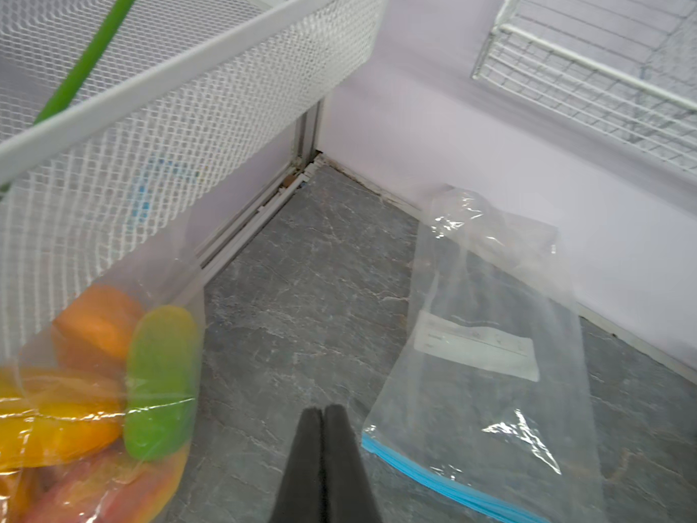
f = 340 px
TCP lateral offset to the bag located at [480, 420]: Right: 18 cm.
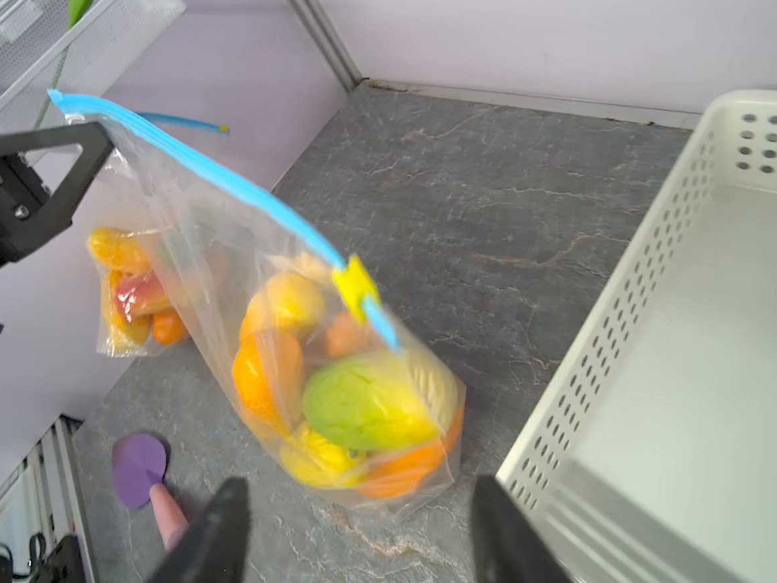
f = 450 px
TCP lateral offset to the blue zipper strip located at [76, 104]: Left: 15 cm.
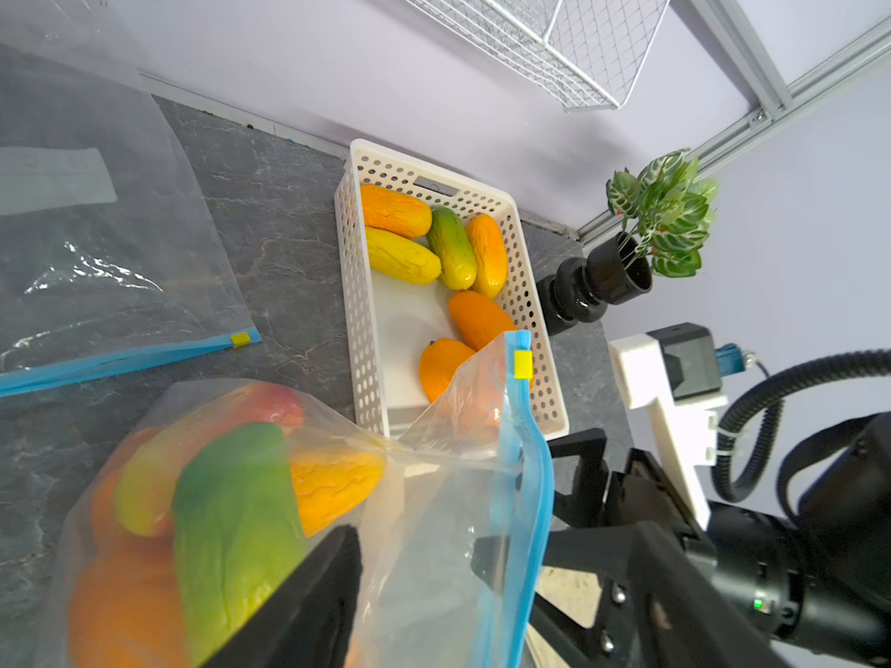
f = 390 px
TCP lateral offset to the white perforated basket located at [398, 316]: Left: 11 cm.
